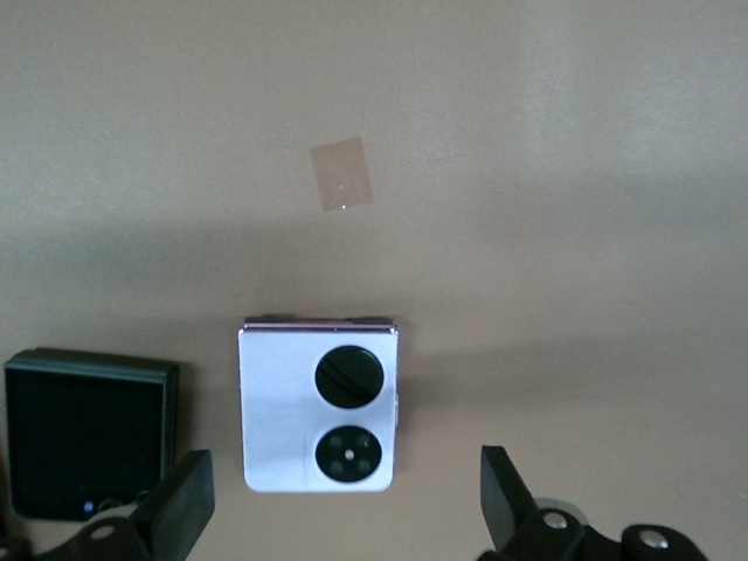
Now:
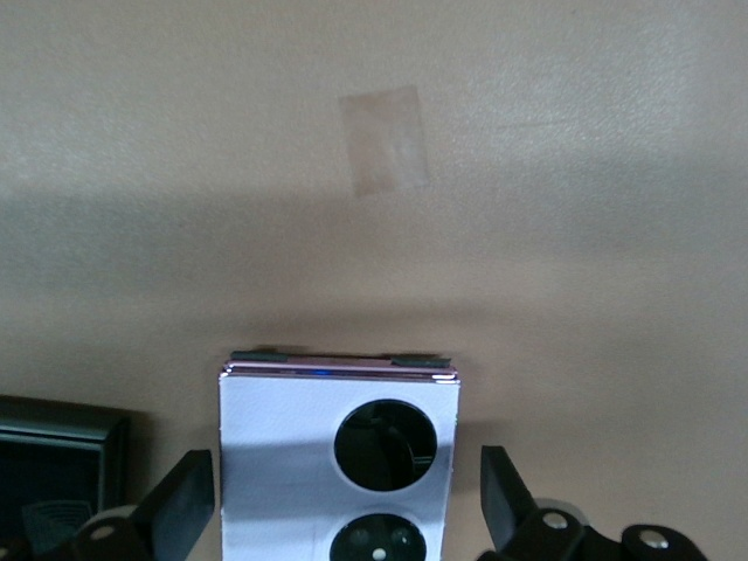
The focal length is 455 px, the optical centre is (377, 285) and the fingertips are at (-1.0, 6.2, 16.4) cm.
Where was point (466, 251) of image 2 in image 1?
[402, 245]
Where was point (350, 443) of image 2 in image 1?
[325, 376]
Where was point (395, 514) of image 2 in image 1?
[358, 426]
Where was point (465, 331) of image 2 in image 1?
[404, 301]
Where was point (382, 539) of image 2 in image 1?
[350, 443]
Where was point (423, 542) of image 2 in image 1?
[379, 446]
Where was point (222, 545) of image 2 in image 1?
[243, 449]
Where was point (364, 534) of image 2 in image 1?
[338, 440]
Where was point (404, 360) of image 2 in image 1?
[361, 320]
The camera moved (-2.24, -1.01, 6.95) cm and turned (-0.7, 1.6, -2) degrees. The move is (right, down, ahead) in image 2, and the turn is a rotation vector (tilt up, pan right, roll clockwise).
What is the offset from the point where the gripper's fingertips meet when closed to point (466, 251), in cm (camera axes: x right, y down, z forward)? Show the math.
Match in image 1: (402, 245)
Lens distortion: small
With the camera's turn undone = (402, 245) rotated by (0.7, -1.6, 2) degrees = (391, 240)
Disparity in x = 391 − 466 = -75 px
Pixels from centre = 391 − 377 = 14 px
Depth = (focal length × move right − pixels from centre × move ahead) / disparity = (455 × (-2.24) − 14 × 6.95) / (-75) = (-1019.2 − 97.3) / (-75) = -1116.5 / (-75) = 14.9 cm
Right of the camera = (x − centre x) × depth / focal length = (466 − 377) × 14.9 / 455 = 2.9 cm
Down from the camera = (y − centre y) × depth / focal length = (251 − 285) × 14.9 / 455 = -1.1 cm
Offset = (right, down, depth) − fingertips = (2.9, -1.1, 14.9) − (-1.0, 6.2, 16.4) = (3.9, -7.3, -1.5) cm
Would the fingertips close on that exact spot? no
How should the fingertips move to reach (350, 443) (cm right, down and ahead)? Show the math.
Match in image 1: (325, 376)
Lens distortion: small
With the camera's turn undone = (325, 376) rotated by (0.7, -1.6, 2) degrees = (309, 368)
Disparity in y = 368 − 443 = -75 px
Pixels from centre = 368 − 285 = 83 px
Depth = (focal length × move down − pixels from centre × move ahead) / disparity = (455 × (-1.01) − 83 × 6.95) / (-75) = (-459.55 − 576.85) / (-75) = -1036.4 / (-75) = 13.8 cm
Right of the camera = (x − centre x) × depth / focal length = (350 − 377) × 13.8 / 455 = -0.8 cm
Down from the camera = (y − centre y) × depth / focal length = (443 − 285) × 13.8 / 455 = 4.8 cm
Offset = (right, down, depth) − fingertips = (-0.8, 4.8, 13.8) − (-1.0, 6.2, 16.4) = (0.2, -1.4, -2.6) cm
Would the fingertips close on that exact spot? maybe
